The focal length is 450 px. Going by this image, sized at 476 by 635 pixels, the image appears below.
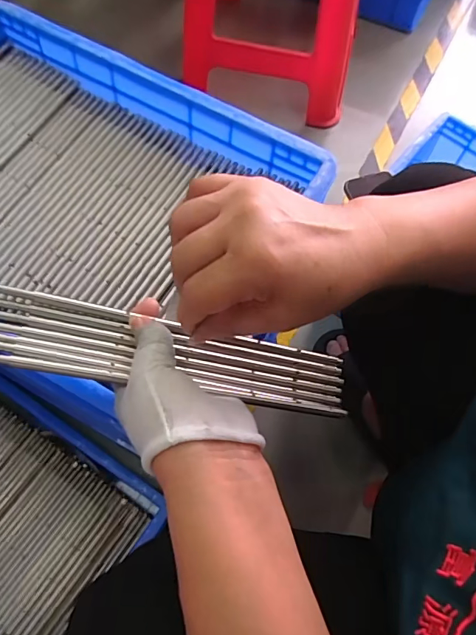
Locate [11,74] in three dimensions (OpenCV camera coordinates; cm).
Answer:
(-24.2, -25.1, 51.3)

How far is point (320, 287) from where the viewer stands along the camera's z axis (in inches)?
9.79

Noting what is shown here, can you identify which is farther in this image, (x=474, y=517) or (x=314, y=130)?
(x=314, y=130)

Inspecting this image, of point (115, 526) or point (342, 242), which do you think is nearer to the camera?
point (342, 242)

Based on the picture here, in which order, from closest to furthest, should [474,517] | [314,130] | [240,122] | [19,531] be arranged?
[474,517]
[240,122]
[19,531]
[314,130]

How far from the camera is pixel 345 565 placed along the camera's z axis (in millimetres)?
358

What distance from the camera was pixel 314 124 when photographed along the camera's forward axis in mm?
1029

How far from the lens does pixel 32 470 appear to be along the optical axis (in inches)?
23.79

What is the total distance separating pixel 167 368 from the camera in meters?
0.262

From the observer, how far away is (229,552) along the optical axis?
0.209 metres

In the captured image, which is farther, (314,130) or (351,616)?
(314,130)

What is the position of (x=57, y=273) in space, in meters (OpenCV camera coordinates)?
(-0.167, -0.035, 0.420)

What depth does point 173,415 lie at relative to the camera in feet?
0.773

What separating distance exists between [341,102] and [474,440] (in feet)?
3.116

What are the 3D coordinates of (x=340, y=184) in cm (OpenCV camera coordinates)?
(21.6, -26.8, 98.7)

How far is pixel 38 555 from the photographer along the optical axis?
0.565 metres

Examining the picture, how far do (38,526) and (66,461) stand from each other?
0.093 m

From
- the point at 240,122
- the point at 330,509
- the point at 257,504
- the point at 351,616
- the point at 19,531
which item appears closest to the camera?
the point at 257,504

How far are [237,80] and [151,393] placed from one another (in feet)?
3.022

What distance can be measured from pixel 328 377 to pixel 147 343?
0.455ft

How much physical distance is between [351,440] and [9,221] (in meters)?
0.561

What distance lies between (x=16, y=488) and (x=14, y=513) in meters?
0.034

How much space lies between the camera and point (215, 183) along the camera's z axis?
27.5 cm
